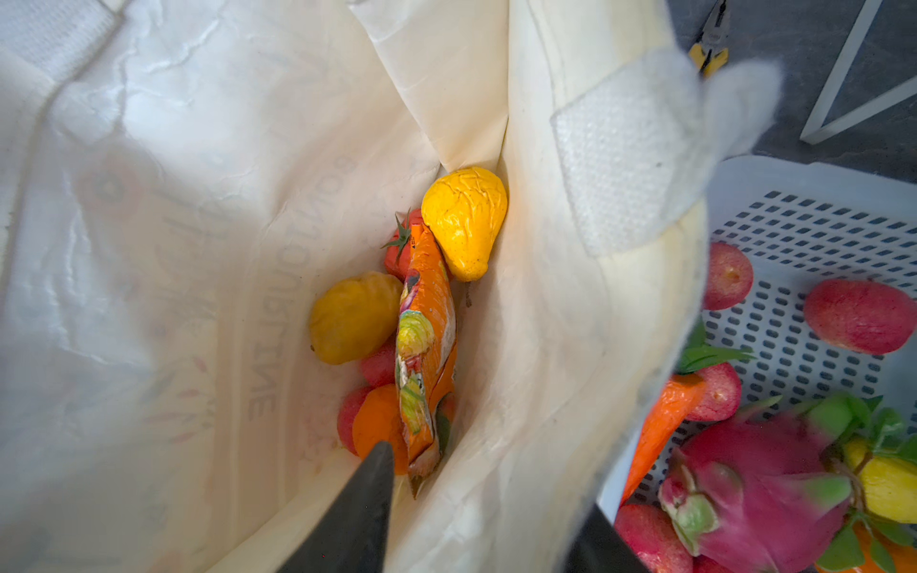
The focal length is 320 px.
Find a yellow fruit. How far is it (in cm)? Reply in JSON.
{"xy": [463, 209], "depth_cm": 21.6}
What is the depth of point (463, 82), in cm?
16.8
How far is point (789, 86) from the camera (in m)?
0.309
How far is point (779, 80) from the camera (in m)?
0.311
